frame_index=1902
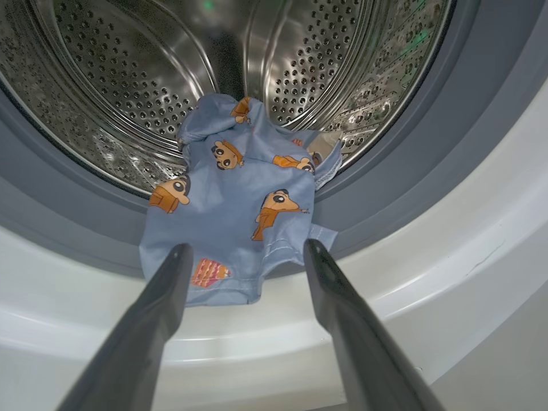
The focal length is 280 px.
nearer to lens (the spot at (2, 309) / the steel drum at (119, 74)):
The spot at (2, 309).
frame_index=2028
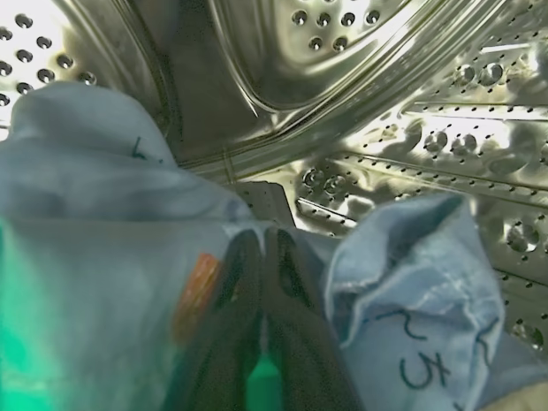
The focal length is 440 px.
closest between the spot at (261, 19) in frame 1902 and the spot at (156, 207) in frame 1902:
The spot at (156, 207) in frame 1902.
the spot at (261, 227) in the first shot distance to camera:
202 millimeters.
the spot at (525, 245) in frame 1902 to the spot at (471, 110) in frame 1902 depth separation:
60 millimeters.
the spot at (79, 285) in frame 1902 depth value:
181 millimeters.
